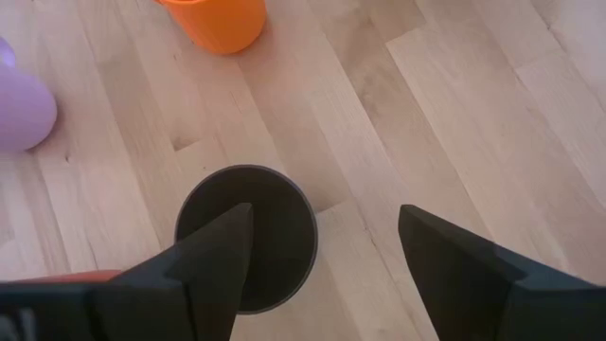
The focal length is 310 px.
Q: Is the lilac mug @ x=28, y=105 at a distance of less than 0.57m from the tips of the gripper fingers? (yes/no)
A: yes
